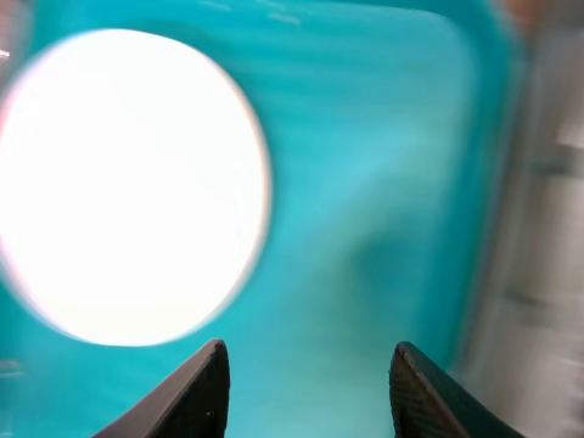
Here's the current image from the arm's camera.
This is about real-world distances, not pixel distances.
[request] How far is the spot at pixel [257, 201] to the spot at pixel [434, 223]? Reply in plain English.
[reply] Measured in 3D, the distance from the spot at pixel [257, 201] to the spot at pixel [434, 223] is 9.8 cm.
[request] What's the depth of the spot at pixel [578, 74] in this frame? Reply in plain English.
[reply] In camera coordinates, the spot at pixel [578, 74] has a depth of 18.0 cm.
[request] The spot at pixel [257, 201] — depth? Reply in plain English.
[reply] The camera is separated from the spot at pixel [257, 201] by 22.5 cm.
[request] At what distance from the camera does the spot at pixel [434, 223] appear? Reply in plain English.
[reply] The camera is separated from the spot at pixel [434, 223] by 20.6 cm.
